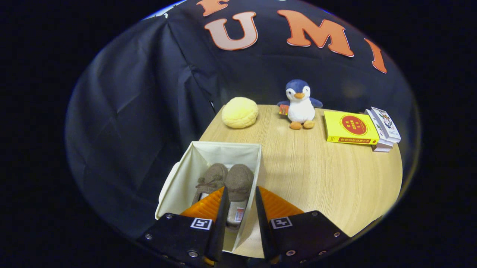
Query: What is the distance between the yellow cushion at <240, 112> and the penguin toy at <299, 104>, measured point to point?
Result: 24.2 cm or so.
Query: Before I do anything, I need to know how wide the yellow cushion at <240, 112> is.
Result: It's about 15.5 cm across.
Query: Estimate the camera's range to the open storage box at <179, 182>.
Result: Its depth is about 25.0 cm.
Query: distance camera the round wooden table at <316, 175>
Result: 32.5 cm, roughly.
